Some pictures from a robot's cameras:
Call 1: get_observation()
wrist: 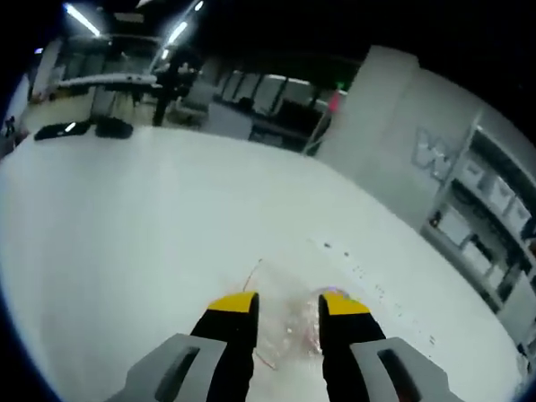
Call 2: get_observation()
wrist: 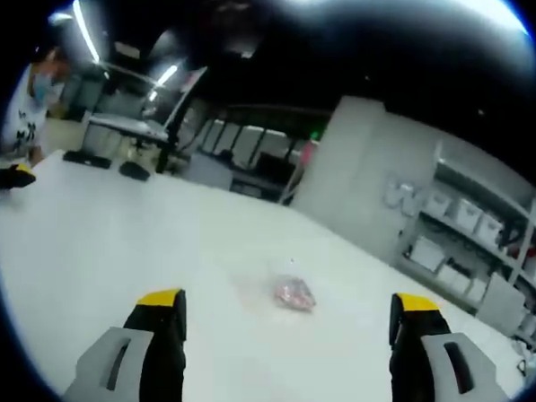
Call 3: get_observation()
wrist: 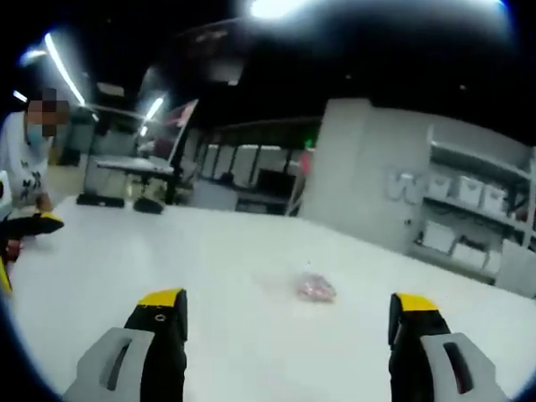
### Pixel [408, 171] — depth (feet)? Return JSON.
{"answer_ft": 6.9}

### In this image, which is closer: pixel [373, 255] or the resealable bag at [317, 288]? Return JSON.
{"answer": "resealable bag at [317, 288]"}

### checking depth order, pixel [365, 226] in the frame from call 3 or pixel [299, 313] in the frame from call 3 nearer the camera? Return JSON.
{"answer": "pixel [299, 313] in the frame from call 3"}

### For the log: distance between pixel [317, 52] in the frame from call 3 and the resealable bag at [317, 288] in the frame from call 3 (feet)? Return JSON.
{"answer_ft": 9.6}

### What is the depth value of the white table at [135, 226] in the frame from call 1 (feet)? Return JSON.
{"answer_ft": 0.5}

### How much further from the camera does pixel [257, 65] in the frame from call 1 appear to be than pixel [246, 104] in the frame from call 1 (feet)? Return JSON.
{"answer_ft": 4.6}

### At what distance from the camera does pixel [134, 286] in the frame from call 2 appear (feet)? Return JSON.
{"answer_ft": 0.5}

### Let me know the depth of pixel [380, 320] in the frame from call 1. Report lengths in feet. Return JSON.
{"answer_ft": 0.5}

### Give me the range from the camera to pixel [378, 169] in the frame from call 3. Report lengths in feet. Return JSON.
{"answer_ft": 7.8}

